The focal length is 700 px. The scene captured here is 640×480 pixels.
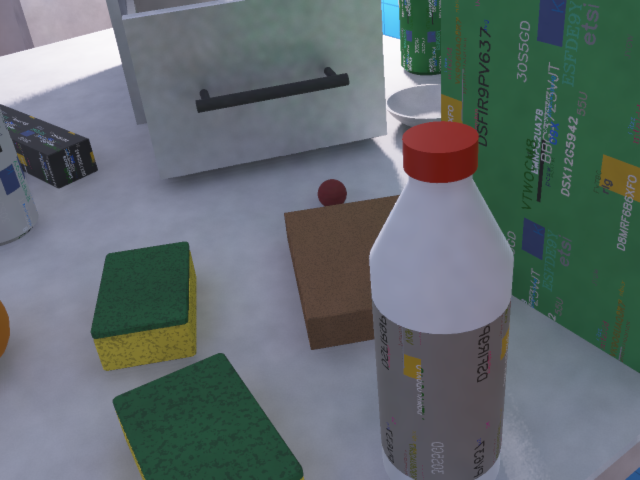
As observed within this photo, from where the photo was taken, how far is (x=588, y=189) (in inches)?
15.63

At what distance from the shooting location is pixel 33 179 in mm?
722

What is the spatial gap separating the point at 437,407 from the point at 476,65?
8.78 inches

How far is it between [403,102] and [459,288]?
520 millimetres

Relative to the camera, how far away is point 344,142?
2.273 feet

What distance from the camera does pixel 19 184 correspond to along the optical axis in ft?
1.988

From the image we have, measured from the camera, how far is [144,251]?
519mm

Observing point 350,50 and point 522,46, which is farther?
point 350,50

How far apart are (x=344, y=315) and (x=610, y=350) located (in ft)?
0.539

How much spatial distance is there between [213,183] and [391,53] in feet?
1.297

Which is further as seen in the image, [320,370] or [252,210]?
[252,210]

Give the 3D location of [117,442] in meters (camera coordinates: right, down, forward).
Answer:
(-0.118, 0.118, 0.409)

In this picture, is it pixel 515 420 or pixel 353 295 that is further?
pixel 353 295

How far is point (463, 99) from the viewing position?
45.7 centimetres

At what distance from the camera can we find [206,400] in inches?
15.16

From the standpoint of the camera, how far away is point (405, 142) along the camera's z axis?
27.7 centimetres

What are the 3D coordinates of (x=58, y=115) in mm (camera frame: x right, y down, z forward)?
(-325, -155, 872)
